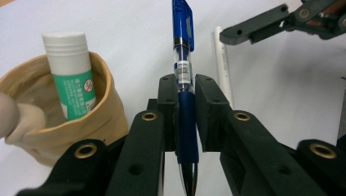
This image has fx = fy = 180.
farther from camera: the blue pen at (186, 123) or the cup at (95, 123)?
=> The cup
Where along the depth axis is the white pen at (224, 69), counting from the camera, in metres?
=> 0.22 metres
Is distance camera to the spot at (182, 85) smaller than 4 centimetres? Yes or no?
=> No
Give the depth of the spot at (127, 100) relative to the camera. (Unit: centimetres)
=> 20 centimetres
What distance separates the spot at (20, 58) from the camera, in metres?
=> 0.24 metres
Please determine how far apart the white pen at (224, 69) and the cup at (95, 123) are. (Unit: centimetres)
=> 16 centimetres
